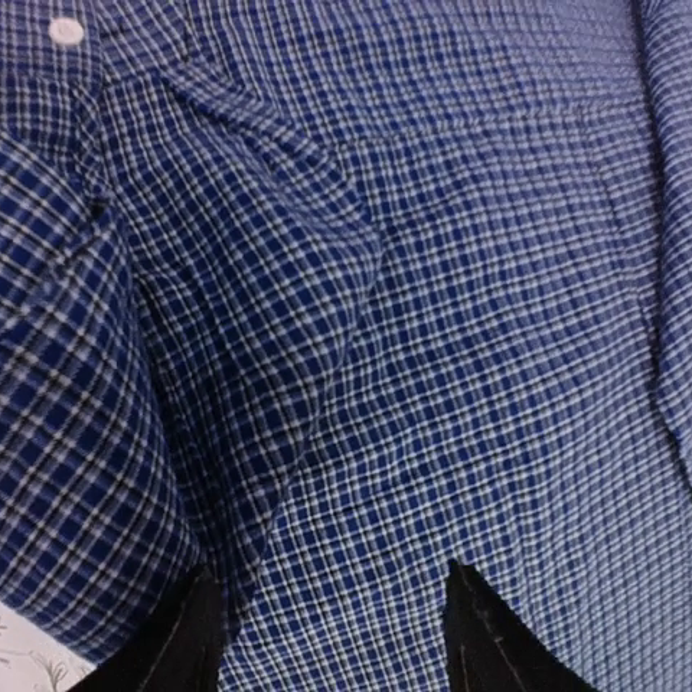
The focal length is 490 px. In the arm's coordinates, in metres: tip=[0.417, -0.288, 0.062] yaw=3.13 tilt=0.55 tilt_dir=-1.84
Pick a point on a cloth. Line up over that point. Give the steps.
Cloth: at (325, 302)
Going straight down, the gripper lands at: (306, 519)
Offset right in the image: about 0.003 m
Offset up in the image: about 0.065 m
Image right, in the arm's axes = (cos(yaw), sin(yaw)) = (cos(3.13), sin(3.13)) = (-1.000, 0.012)
Image up, in the arm's axes = (-sin(yaw), cos(yaw)) = (-0.012, -1.000)
Move = offset right * image right + offset up * image up = 0.003 * (-1.000, 0.012) + 0.065 * (-0.012, -1.000) = (-0.004, -0.065) m
New position = tip + move = (0.417, -0.288) + (-0.004, -0.065) = (0.413, -0.353) m
Distance to move = sqrt((-0.004)^2 + (-0.065)^2) = 0.065 m
Already lined up (within 0.02 m)? 0.065 >= 0.02, so no
